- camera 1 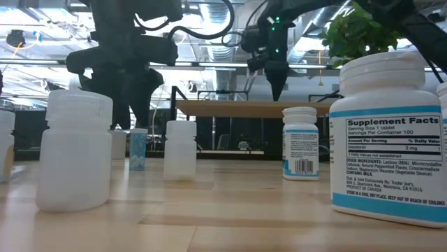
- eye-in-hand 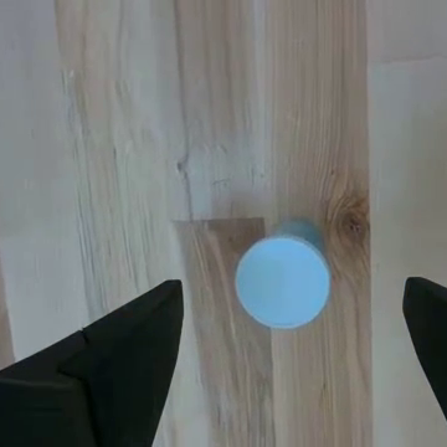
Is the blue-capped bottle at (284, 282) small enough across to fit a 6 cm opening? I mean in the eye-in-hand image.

yes

